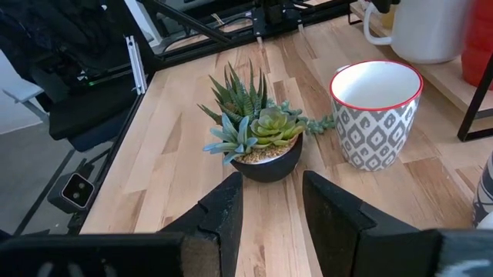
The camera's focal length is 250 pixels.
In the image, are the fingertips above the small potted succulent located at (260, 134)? no
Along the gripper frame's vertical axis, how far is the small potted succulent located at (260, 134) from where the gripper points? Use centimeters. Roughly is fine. down by 4
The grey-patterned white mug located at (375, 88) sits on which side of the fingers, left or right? right
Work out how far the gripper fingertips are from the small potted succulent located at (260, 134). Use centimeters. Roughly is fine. 17
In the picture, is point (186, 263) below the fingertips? yes
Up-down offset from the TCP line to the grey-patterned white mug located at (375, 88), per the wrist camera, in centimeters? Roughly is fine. up by 1
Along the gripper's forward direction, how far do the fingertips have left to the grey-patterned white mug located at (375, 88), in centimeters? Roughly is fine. 19
